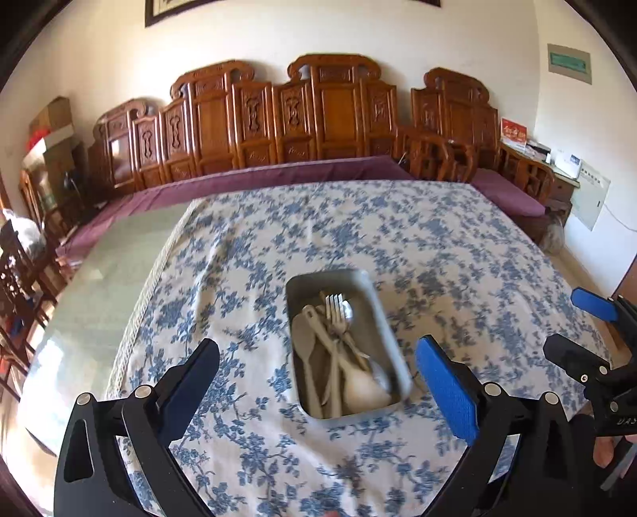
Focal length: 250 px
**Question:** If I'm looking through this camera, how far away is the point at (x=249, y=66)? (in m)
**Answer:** 0.956 m

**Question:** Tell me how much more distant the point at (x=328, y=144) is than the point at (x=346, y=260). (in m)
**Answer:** 0.774 m

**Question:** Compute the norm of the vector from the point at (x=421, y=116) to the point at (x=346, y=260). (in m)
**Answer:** 1.275 m

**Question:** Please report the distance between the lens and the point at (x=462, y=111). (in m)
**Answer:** 1.116 m

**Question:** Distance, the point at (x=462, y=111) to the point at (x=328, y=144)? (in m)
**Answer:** 0.927 m

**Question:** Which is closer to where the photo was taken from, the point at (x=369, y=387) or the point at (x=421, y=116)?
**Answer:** The point at (x=369, y=387)

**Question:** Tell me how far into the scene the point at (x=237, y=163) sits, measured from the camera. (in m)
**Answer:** 1.243 m

